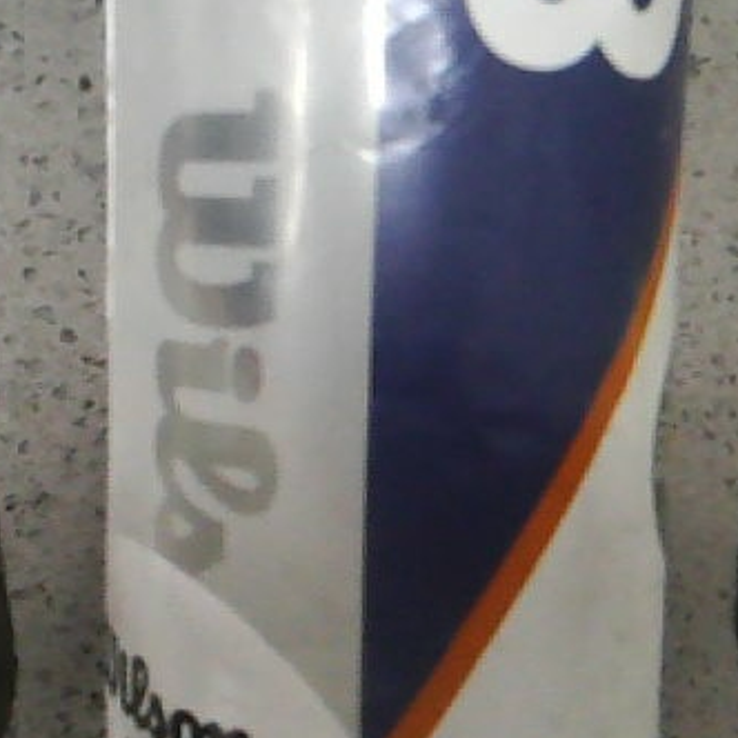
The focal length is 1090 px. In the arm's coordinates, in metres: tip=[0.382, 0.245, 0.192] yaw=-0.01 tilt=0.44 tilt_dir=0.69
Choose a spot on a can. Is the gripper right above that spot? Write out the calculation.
Can: pixel (385, 321)
Spot straight below the gripper: (383, 572)
Error right in the image ≈ -0.002 m
Error up in the image ≈ 0.028 m
Image right, in the arm's axes = (cos(yaw), sin(yaw)) = (cos(-0.01), sin(-0.01)) = (1.000, -0.010)
Image up, in the arm's axes = (-sin(yaw), cos(yaw)) = (0.010, 1.000)
Move = error right · image right + error up · image up = -0.002 · (1.000, -0.010) + 0.028 · (0.010, 1.000) = (-0.002, 0.028) m
Target = tip + move = (0.382, 0.245) + (-0.002, 0.028) = (0.380, 0.273) m
Distance to move = √((-0.002)² + 0.028²) = 0.028 m
Lined up (within 0.02 m)? 0.028 ≥ 0.02, so no
